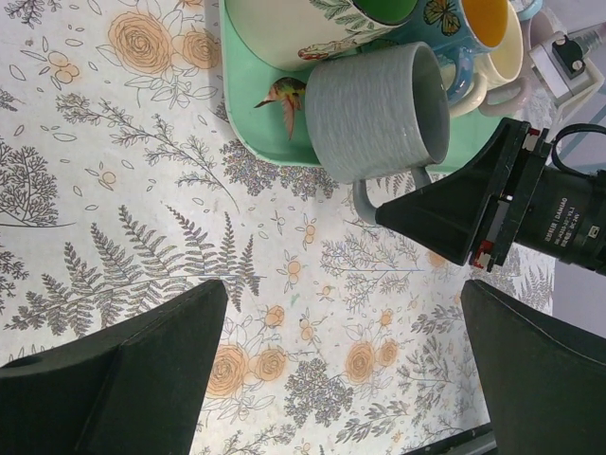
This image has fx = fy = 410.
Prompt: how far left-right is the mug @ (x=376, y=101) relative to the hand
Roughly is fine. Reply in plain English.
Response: The sideways correction needed to align the end effector with the mug @ (x=376, y=101) is 2 centimetres to the right.

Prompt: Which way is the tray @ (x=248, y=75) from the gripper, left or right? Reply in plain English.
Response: Measured against the claw, the tray @ (x=248, y=75) lies left.

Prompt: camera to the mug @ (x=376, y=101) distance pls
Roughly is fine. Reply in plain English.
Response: The z-distance from the camera to the mug @ (x=376, y=101) is 28 centimetres.

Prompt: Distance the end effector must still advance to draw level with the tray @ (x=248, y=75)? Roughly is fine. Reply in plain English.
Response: Along where the gripper points, the separation between its tips and the tray @ (x=248, y=75) is 22 centimetres.

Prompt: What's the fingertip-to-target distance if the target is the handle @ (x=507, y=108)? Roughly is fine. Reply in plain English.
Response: The handle @ (x=507, y=108) sits 43 centimetres from the gripper's fingertips.

